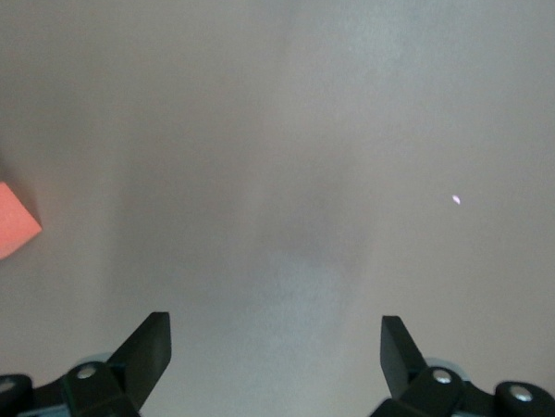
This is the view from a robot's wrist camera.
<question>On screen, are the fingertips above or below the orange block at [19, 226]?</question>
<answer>The fingertips appear below the orange block at [19, 226] in the photo.</answer>
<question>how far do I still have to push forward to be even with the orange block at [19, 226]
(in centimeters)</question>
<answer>20.1 cm in the pointing direction.</answer>
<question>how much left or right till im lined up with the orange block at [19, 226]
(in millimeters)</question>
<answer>I'd say 276 mm left.</answer>
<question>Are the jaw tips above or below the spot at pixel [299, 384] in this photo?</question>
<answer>In the photo, the jaw tips are above the spot at pixel [299, 384].</answer>
